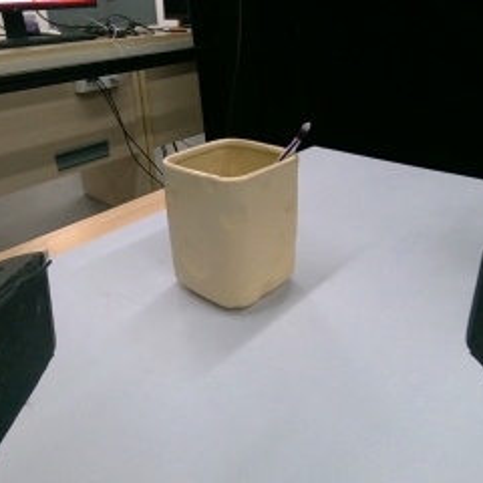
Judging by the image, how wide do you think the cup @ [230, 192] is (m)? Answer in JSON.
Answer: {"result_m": 0.098}
